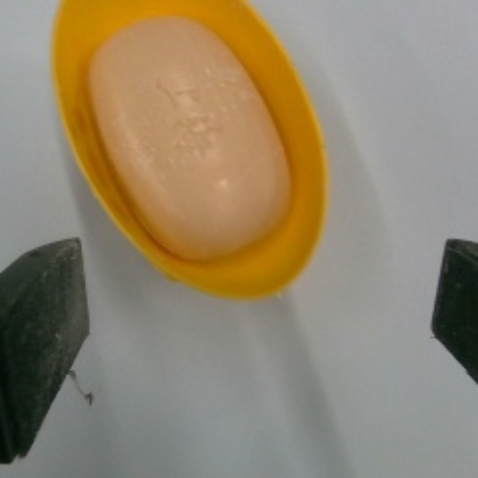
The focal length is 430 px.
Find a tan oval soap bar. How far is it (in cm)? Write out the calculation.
Location: (194, 144)
Edge pixels: (116, 168), (263, 101)
Size in pixels = √((263 − 116)² + (168 − 101)²) = 162 px
Actual size ≈ 5.6 cm
Depth = focal length × actual size / size in pixels = 430 × 5.6 / 162 = 14.9 cm
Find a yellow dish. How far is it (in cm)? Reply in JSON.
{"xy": [249, 273], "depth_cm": 14.4}
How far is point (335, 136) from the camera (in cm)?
19.6
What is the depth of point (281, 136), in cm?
16.0
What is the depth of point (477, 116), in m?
0.20
